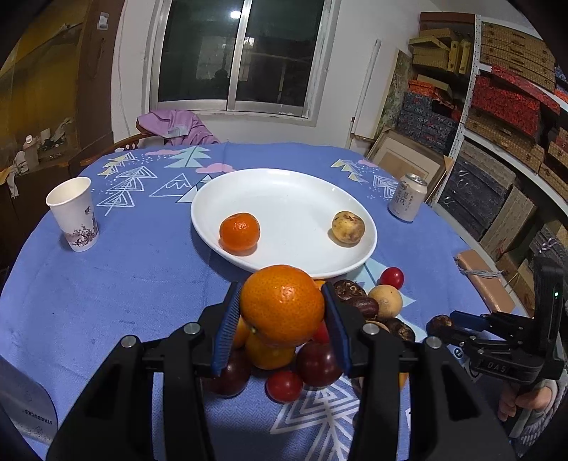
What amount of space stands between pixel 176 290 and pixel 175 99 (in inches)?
57.88

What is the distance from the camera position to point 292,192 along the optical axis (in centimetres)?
38.2

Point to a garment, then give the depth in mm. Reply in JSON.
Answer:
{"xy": [178, 126], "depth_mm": 897}

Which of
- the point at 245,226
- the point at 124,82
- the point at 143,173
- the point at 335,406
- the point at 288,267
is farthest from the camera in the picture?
the point at 124,82

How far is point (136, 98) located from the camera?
36.37 inches

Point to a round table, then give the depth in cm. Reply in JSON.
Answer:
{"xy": [142, 284], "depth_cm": 19.7}

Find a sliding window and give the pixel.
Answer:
(241, 53)

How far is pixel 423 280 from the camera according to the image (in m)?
0.27

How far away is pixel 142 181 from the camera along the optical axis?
14.32 inches

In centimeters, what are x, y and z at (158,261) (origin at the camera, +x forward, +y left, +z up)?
(22.5, 14.2, -3.3)

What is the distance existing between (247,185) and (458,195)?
125.8 centimetres

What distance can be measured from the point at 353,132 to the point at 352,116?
0.409 ft

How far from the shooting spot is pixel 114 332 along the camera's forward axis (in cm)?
14.5

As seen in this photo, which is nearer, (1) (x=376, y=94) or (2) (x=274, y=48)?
(2) (x=274, y=48)

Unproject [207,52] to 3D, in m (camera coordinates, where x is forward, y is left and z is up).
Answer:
(0.985, 0.475, 1.174)

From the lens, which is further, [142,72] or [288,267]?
[142,72]

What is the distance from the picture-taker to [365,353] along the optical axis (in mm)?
66

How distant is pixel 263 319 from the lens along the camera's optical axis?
0.315 ft

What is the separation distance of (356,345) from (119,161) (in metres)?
0.60

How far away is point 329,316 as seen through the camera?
100mm
